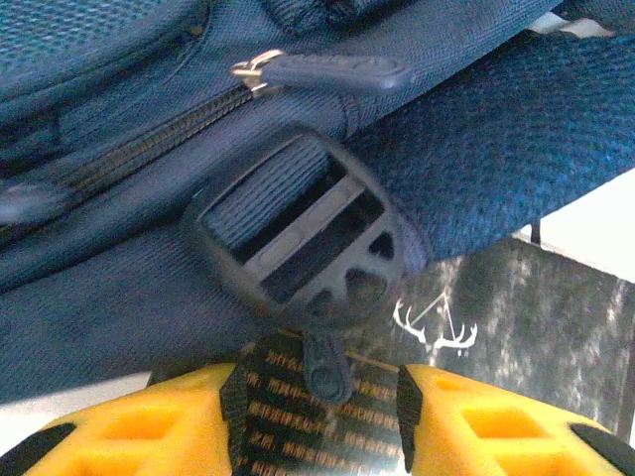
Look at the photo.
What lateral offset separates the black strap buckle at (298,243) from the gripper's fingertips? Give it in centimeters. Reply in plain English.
Maybe 0.5 centimetres to the left.

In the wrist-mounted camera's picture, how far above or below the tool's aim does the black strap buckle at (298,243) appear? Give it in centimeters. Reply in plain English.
3.9 centimetres up.

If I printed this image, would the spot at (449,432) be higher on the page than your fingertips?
No.

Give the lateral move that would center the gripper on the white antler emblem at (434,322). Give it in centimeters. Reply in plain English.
3.7 centimetres to the right, more or less.

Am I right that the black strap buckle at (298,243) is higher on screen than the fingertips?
Yes.

